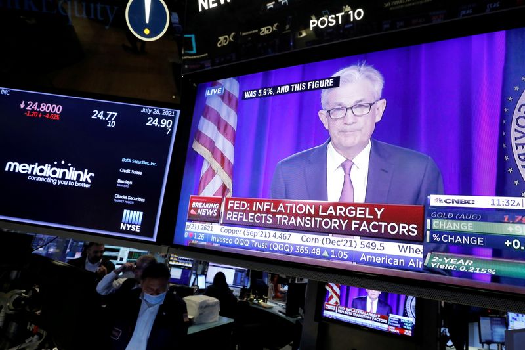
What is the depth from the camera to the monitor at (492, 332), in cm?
315.4
